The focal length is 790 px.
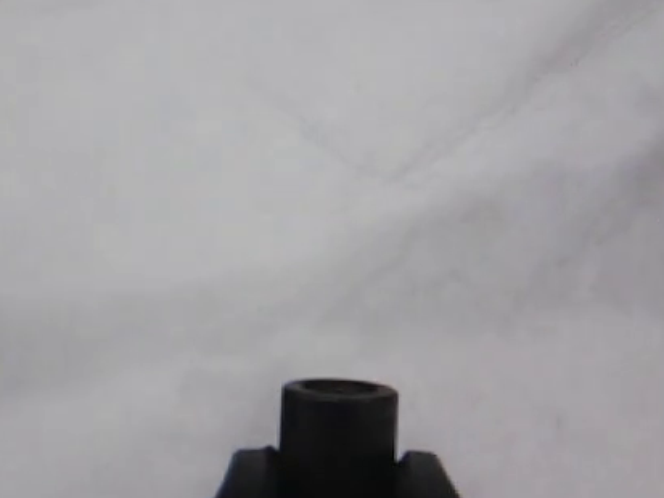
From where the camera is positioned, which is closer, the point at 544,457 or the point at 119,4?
the point at 544,457

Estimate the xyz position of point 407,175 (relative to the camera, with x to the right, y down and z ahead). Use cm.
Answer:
(4.3, -4.2, 45.3)

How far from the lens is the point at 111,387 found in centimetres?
41.3

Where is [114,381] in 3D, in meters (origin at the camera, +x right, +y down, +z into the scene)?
(-0.114, 0.070, 0.415)

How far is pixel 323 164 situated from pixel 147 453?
0.636ft

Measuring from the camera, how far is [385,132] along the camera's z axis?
47.7 cm

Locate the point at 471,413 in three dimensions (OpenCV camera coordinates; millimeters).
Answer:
(64, 76, 362)

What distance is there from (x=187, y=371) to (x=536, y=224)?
198mm

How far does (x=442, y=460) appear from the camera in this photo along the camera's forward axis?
1.156ft

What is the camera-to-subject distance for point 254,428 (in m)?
0.382

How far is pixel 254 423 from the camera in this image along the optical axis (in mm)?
383

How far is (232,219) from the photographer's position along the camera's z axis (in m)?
0.463

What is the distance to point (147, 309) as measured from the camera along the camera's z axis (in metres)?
0.438

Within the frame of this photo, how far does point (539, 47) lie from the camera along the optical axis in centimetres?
48.9

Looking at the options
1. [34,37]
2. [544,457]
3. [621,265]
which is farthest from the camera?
[34,37]

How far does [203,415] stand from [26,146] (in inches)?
10.06

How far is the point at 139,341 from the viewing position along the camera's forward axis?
0.427 m

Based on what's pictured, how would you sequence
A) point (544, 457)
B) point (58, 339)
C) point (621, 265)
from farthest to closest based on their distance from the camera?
point (58, 339) → point (621, 265) → point (544, 457)

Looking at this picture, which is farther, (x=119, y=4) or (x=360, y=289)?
(x=119, y=4)

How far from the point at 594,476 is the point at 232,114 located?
1.020ft

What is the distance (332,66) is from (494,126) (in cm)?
12.2

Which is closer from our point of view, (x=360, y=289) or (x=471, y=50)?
(x=360, y=289)
